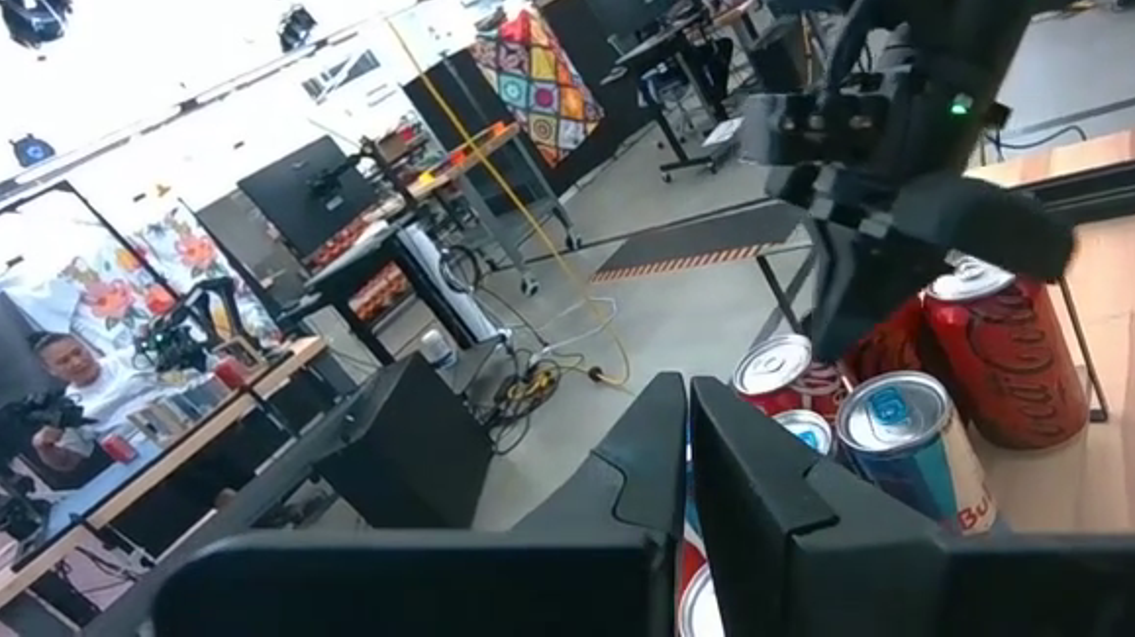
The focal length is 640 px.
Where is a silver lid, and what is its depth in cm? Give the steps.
Position in the image: (894, 412)
Opposite edges: (837, 424), (950, 399)
Size in the image = √((950 − 837)² + (424 − 399)²) = 116 px
Physical size ≈ 5.1 cm
Depth = focal length × physical size ÷ size in the image = 640 × 5.1 ÷ 116 = 28.1 cm
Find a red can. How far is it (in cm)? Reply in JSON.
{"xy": [787, 383], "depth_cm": 37.4}
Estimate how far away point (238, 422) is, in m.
2.521
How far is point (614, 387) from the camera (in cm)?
272.0
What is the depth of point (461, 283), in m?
3.496
